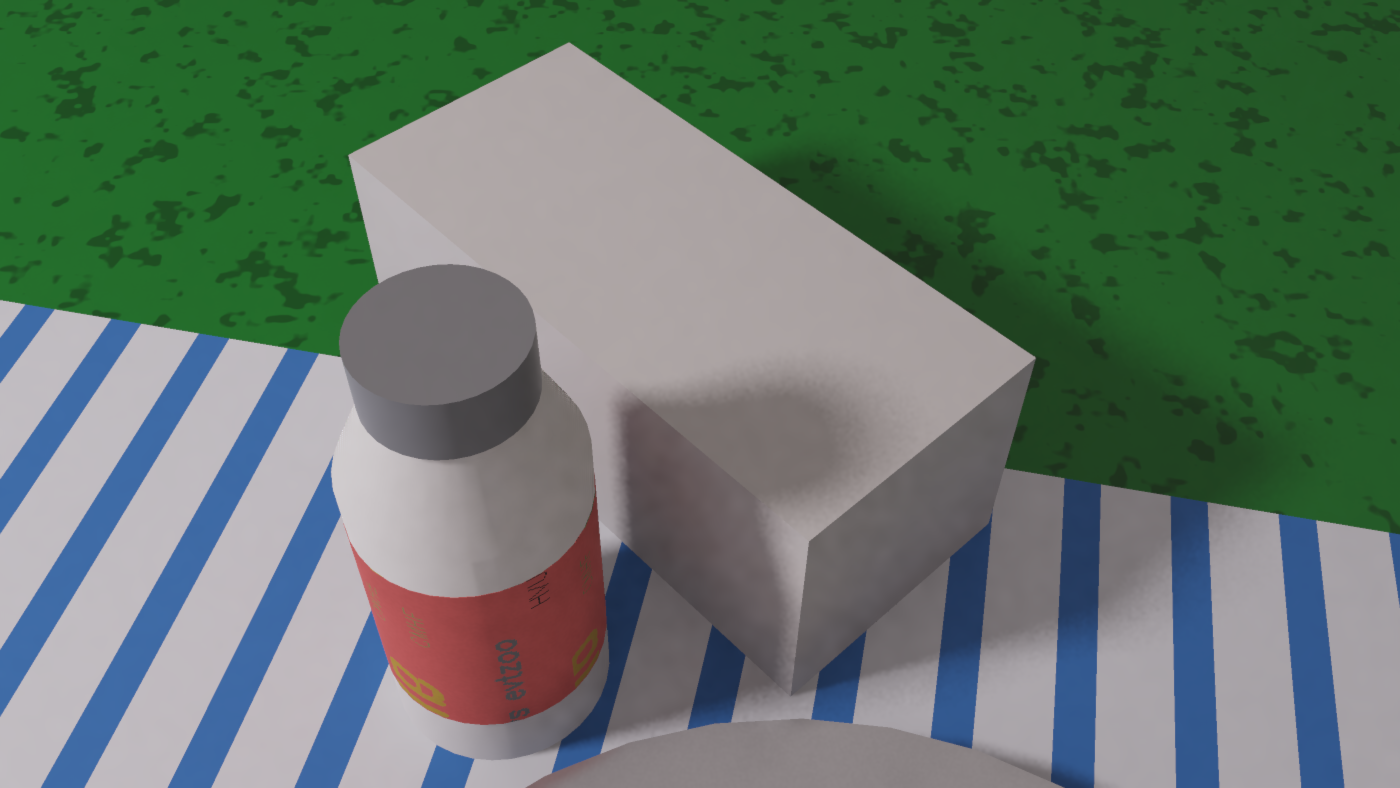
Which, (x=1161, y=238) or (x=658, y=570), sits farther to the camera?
(x=1161, y=238)

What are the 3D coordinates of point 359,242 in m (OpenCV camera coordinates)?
(-0.093, -0.041, 0.370)

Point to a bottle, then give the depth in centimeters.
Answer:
(472, 513), 21.5 centimeters

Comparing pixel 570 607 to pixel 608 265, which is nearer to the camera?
pixel 570 607

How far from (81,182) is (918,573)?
260 millimetres

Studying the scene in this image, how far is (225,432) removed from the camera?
0.33m

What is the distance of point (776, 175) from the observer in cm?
39.0

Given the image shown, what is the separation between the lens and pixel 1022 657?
0.29 metres

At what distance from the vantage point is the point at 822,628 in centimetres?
27.0

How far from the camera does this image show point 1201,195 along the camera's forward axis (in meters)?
0.39

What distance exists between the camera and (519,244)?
0.943 ft

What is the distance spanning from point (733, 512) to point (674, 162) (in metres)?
0.09

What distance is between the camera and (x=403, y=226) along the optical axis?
0.30 m

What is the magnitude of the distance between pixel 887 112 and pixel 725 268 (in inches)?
5.83

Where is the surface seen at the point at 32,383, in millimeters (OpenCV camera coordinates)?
(-164, -3, 335)

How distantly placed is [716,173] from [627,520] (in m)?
0.08

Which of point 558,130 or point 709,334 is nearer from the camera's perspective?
point 709,334

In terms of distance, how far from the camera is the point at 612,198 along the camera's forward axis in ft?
0.98
